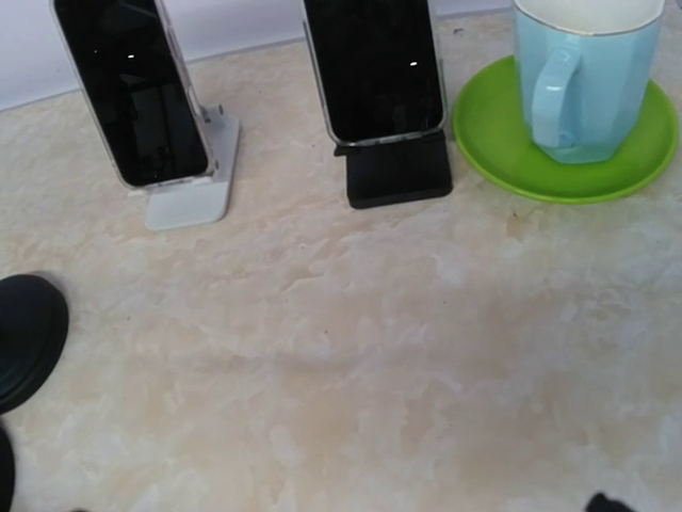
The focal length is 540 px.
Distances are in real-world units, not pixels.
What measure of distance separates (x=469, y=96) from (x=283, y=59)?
0.626ft

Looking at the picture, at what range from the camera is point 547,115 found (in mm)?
250

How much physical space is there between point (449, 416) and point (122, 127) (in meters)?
0.278

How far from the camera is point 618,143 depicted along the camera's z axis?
307 mm

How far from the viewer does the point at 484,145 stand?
35.8cm

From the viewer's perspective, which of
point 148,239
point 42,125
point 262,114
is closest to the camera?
point 148,239

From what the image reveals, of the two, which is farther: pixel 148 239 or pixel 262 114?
pixel 262 114

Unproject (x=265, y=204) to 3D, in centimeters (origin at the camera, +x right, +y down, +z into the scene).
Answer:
(-5.0, -3.7, 38.6)

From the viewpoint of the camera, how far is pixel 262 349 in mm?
321

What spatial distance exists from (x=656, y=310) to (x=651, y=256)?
0.118ft

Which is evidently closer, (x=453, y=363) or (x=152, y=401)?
(x=453, y=363)

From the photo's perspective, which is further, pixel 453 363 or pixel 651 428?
pixel 453 363

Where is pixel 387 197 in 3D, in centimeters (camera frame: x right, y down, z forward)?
(3.4, -3.9, 35.5)

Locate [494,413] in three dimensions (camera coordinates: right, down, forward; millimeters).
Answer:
(81, 80, 267)

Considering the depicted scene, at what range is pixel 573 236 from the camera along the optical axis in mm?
312

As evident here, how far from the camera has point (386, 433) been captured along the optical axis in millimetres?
275

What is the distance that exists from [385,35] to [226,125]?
18.4 centimetres

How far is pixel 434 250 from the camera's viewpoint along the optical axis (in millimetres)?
330

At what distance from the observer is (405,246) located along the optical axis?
337 millimetres

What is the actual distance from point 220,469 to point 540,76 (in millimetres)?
263

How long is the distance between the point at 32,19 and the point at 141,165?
308 millimetres

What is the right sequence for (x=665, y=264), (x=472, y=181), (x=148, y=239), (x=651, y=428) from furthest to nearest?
(x=148, y=239)
(x=472, y=181)
(x=665, y=264)
(x=651, y=428)

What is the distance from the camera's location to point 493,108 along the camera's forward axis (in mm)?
374
